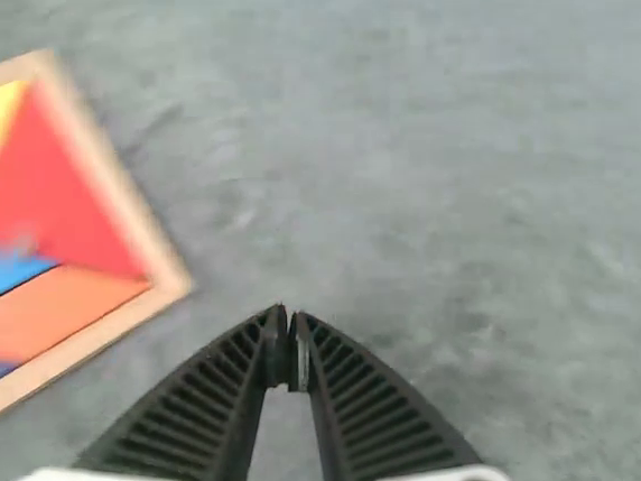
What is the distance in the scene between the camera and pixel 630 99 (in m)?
0.317

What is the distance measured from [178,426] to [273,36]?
21.5 centimetres

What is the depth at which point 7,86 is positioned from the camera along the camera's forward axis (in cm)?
20.6

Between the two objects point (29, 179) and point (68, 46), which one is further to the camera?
point (68, 46)

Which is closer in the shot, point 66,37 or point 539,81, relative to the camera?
point 66,37

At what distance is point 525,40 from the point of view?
0.304 metres

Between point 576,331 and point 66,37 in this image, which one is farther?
point 576,331

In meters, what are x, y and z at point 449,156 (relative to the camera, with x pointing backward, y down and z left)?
(-0.266, -0.044, -0.068)

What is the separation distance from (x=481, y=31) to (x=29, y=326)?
27.5 centimetres

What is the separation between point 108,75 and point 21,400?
0.139m

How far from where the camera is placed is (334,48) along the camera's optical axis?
264 mm

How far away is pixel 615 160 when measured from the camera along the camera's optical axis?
0.298m

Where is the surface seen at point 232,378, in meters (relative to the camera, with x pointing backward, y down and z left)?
(-0.106, 0.029, 0.018)

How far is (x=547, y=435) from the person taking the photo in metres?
0.239

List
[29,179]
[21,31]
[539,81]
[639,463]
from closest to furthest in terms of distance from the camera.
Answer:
[29,179] < [21,31] < [639,463] < [539,81]

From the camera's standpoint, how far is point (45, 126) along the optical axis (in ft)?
0.677

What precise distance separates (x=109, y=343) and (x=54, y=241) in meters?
0.044

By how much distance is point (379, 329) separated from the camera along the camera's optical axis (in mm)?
232

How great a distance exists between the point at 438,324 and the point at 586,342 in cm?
8.4

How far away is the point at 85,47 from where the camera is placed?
8.97 inches

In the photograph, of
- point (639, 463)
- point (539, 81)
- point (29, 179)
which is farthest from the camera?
point (539, 81)

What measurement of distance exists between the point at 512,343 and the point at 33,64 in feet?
0.817

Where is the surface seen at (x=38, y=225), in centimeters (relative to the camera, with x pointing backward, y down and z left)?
(-19.6, -0.6, 10.8)
